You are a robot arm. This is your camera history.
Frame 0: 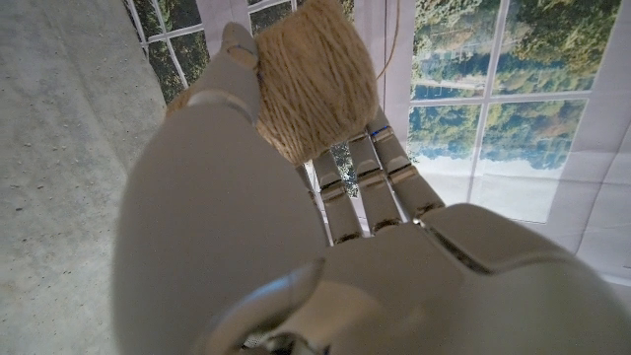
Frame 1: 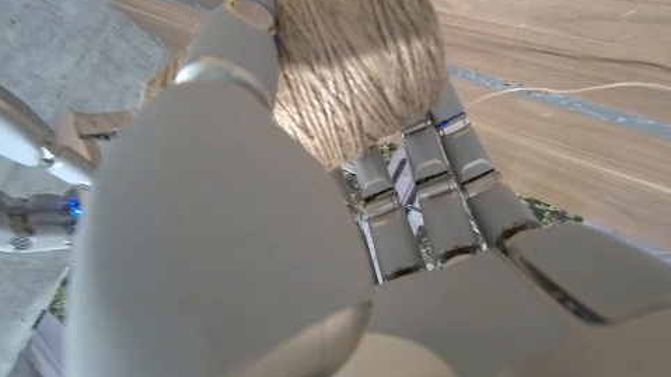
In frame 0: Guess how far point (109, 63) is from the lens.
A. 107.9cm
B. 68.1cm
B. 68.1cm
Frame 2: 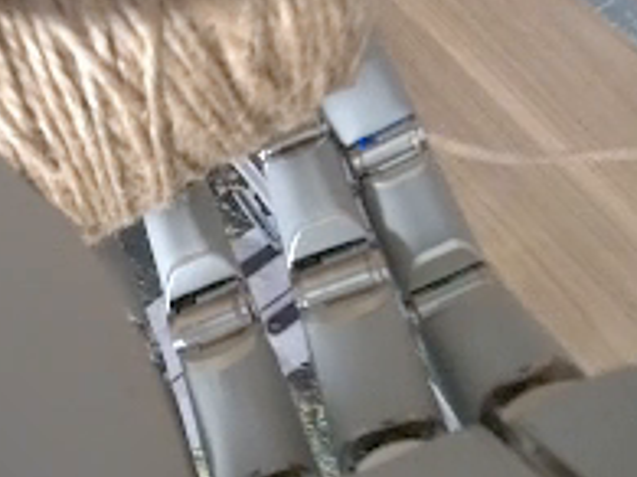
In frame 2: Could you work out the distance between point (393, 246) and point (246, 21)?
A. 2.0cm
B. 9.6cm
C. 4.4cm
C. 4.4cm
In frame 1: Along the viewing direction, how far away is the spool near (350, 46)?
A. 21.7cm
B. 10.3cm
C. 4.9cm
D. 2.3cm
B. 10.3cm
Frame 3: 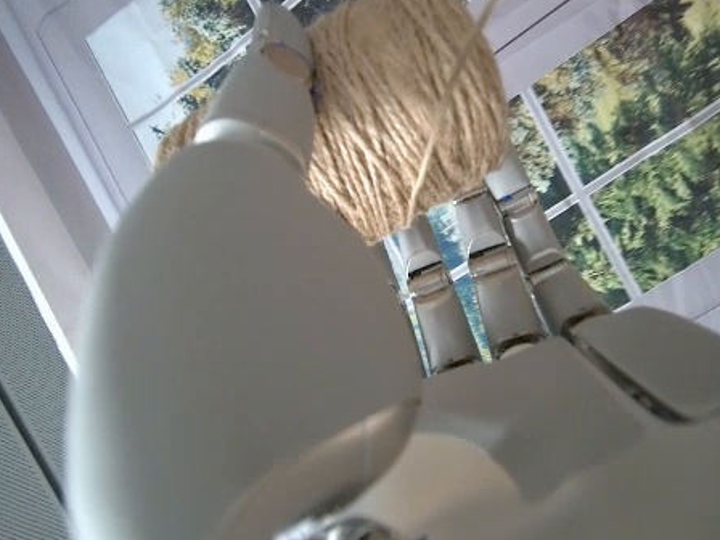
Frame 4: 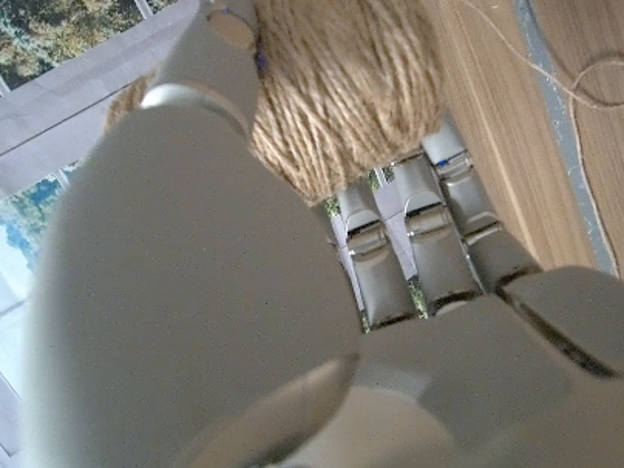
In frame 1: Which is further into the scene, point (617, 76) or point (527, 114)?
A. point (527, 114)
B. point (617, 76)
A. point (527, 114)
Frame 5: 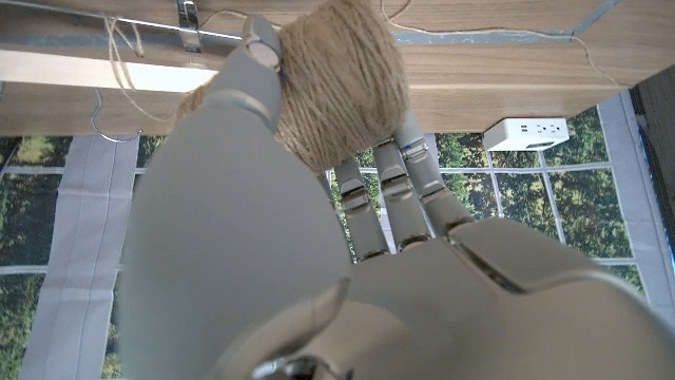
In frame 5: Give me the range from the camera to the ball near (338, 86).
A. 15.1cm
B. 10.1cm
B. 10.1cm
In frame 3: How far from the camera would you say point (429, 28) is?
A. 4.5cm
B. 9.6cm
B. 9.6cm
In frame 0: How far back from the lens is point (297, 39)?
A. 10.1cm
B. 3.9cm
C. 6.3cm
A. 10.1cm
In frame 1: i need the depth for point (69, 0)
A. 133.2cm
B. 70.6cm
B. 70.6cm
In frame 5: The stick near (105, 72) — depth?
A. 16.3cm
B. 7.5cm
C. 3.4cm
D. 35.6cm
D. 35.6cm
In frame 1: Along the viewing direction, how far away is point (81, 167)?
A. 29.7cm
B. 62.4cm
A. 29.7cm
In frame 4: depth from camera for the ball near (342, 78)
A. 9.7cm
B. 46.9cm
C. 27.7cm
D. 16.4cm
A. 9.7cm
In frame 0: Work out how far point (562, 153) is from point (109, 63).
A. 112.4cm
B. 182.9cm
A. 112.4cm
